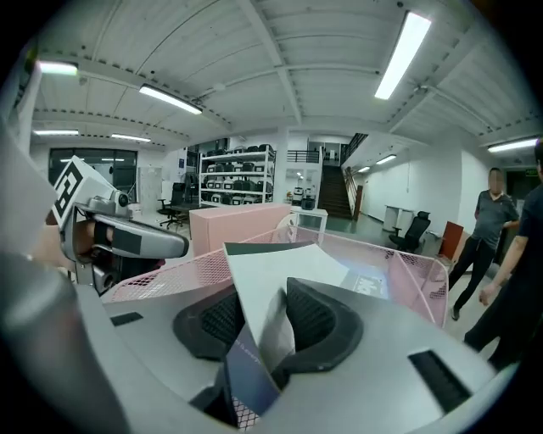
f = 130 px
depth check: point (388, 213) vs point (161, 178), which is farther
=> Point (161, 178).
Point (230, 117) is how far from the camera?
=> 2.64 meters.
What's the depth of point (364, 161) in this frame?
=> 4.22 meters.
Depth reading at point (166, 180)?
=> 4.49 meters.
